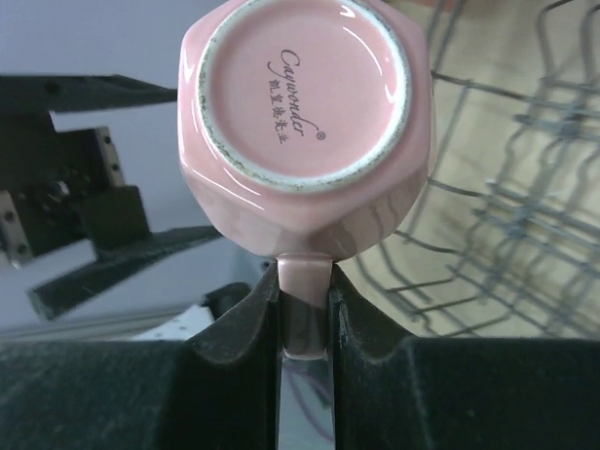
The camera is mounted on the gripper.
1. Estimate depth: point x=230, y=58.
Around 9.5cm.
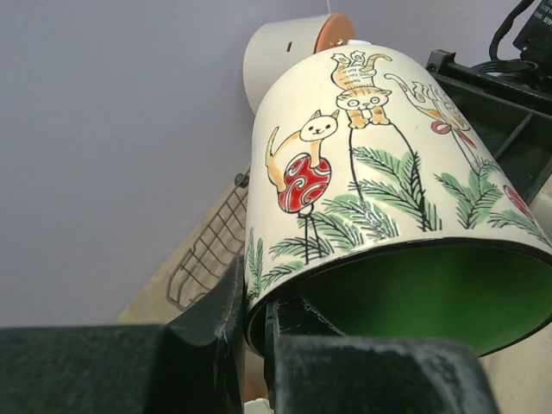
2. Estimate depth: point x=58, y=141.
Around 50.7cm.
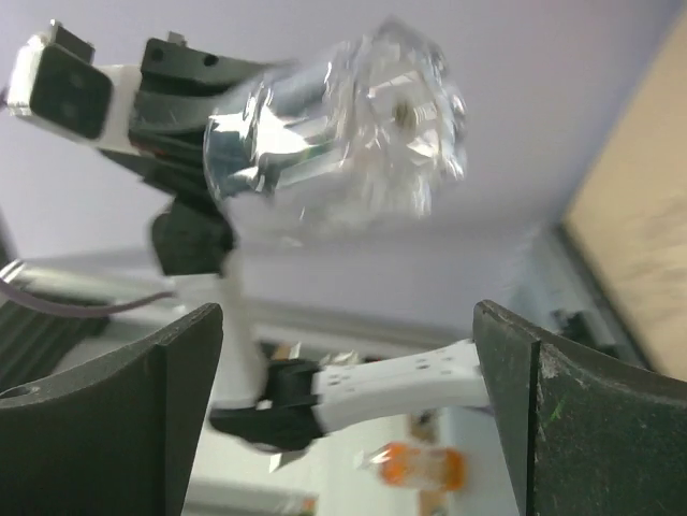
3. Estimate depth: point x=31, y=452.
Around 6.2cm.
